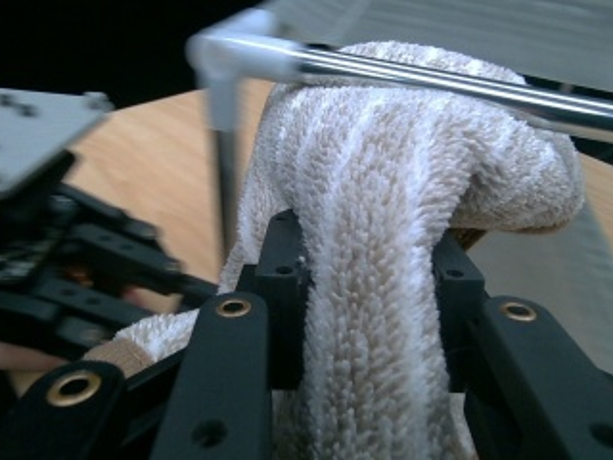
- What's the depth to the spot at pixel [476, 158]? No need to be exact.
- 0.09 meters
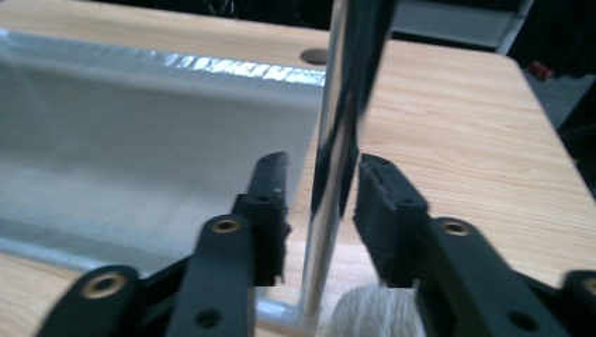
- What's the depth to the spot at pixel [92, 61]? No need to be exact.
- 0.37 meters
